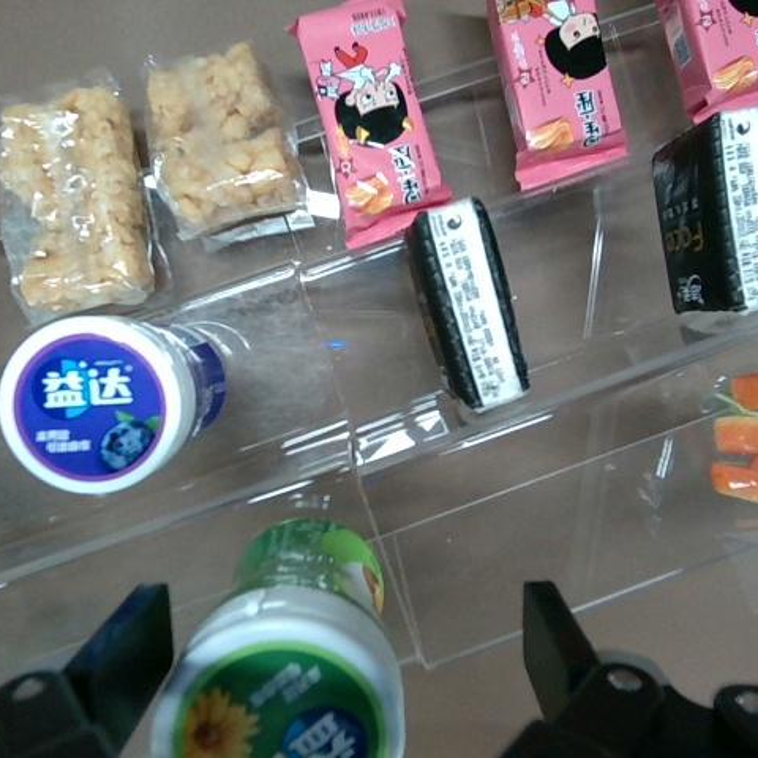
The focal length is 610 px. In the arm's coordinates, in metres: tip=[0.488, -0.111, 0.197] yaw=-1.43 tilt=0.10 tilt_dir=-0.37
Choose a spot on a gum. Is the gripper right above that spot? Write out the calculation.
Gum: at (291, 664)
Where the gripper would land: (352, 588)
Error right in the image ≈ -0.012 m
Error up in the image ≈ -0.005 m
Image right, in the arm's axes = (cos(yaw), sin(yaw)) = (cos(-1.43), sin(-1.43)) = (0.140, -0.990)
Image up, in the arm's axes = (-sin(yaw), cos(yaw)) = (0.990, 0.140)
Move = error right * image right + error up * image up = -0.012 * (0.140, -0.990) + (-0.005) * (0.990, 0.140) = (-0.007, 0.011) m
New position = tip + move = (0.488, -0.111) + (-0.007, 0.011) = (0.481, -0.100) m
Distance to move = sqrt((-0.007)^2 + 0.011^2) = 0.013 m
Lined up (within 0.02 m)? 0.013 < 0.02, so yes
